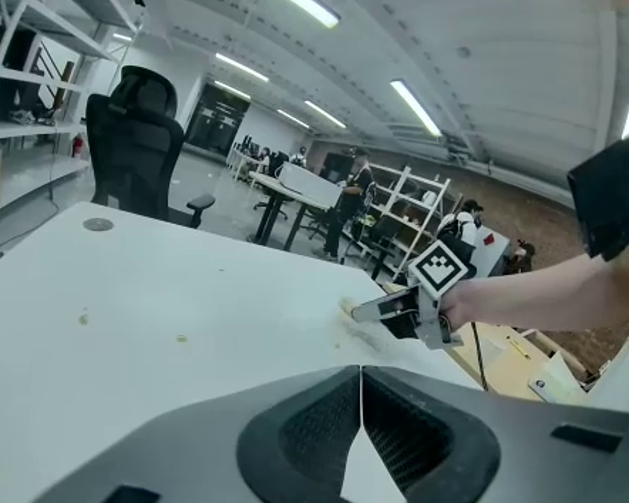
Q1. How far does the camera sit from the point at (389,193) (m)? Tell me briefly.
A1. Its depth is about 4.20 m.

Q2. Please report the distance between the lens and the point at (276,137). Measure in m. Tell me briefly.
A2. About 5.60 m.

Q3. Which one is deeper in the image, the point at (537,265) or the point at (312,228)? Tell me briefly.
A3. The more distant is the point at (312,228).

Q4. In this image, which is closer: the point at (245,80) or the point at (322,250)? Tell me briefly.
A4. Looks like the point at (322,250).

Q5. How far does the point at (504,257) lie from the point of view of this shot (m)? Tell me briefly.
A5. It's 2.32 m away.

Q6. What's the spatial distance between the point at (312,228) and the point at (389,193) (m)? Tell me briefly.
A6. Roughly 1.76 m in a straight line.

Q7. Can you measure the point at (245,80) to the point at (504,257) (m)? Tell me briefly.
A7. The distance is about 7.03 m.

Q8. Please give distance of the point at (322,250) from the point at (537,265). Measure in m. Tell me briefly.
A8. Looks like 3.36 m.

